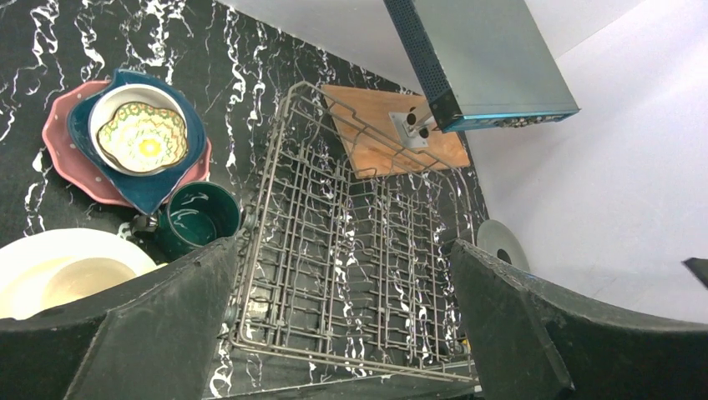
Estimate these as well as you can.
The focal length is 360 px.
- Which direction, right or left, do you sweep the dark teal mug to get it closer to the gripper, as the camera sees it?
[a] left
[b] right
- b
- Is 'go right' good advice for getting the gripper to the dark teal mug, judging by the camera view?
[a] yes
[b] no
- b
